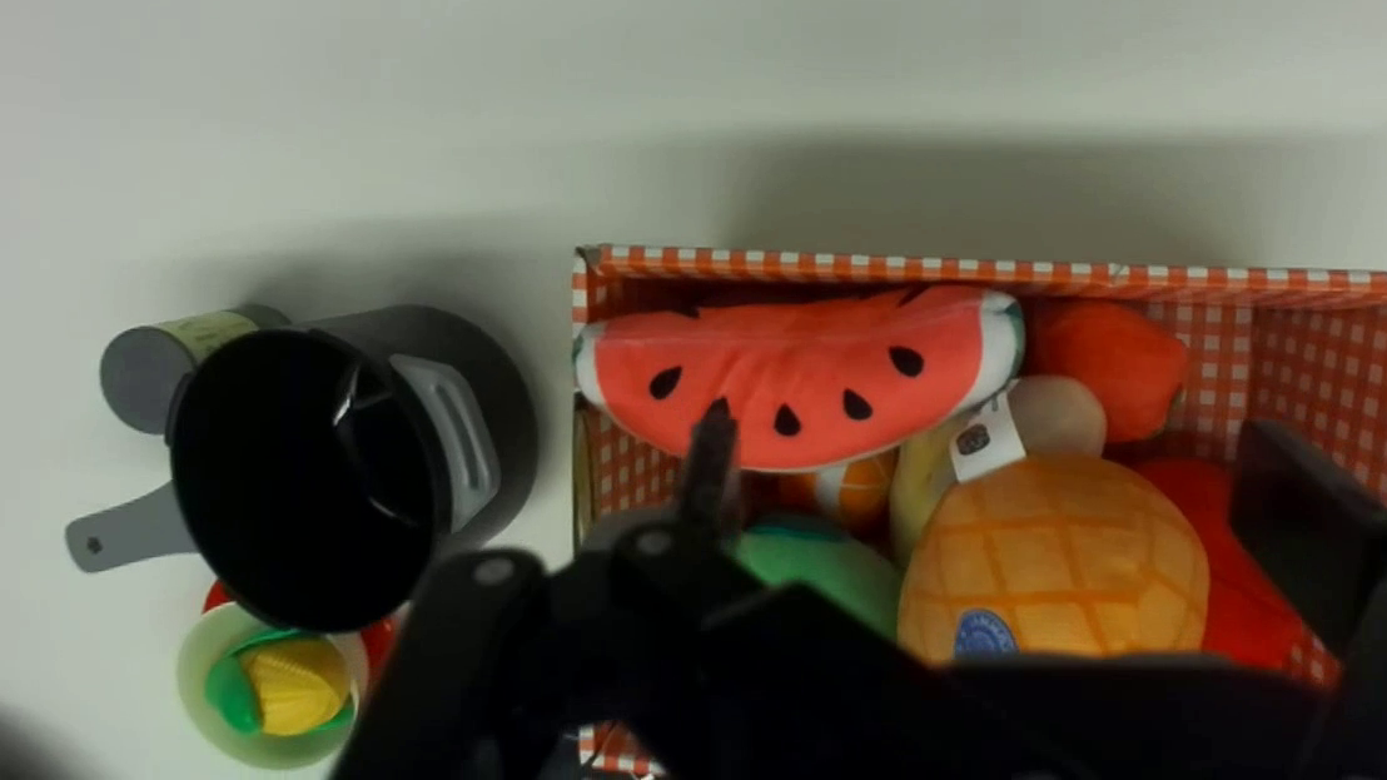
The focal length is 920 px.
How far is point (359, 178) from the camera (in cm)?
38.8
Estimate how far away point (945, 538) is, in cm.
24.7
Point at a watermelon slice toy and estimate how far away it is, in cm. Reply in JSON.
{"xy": [843, 374], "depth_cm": 27.5}
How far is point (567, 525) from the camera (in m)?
0.403
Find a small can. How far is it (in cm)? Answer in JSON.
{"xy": [153, 356], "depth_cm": 34.8}
